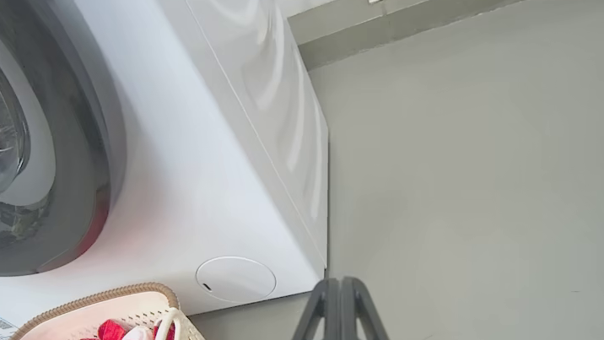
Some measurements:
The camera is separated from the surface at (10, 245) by 17.4 in.
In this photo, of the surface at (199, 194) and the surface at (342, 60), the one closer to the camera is the surface at (199, 194).
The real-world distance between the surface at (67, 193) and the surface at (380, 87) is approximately 26.2 in.
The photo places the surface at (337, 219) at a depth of 24.8 in.
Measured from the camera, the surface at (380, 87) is 35.3 in away.
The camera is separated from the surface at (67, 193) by 15.3 in.
